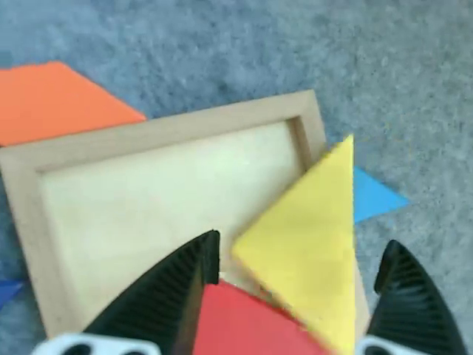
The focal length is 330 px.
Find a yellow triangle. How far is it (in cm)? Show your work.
Location: (310, 222)
Endpoints: (232, 248), (353, 245)
Span in pixels = sqrt((353 - 232)^2 + (248 - 245)^2) = 121 px
Real span ≈ 4.9 cm
Depth = focal length * real span / span in pixels = 330 * 4.9 / 121 = 13.4 cm
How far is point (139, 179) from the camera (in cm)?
12.5
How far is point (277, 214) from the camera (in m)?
0.134
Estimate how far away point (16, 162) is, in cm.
11.2
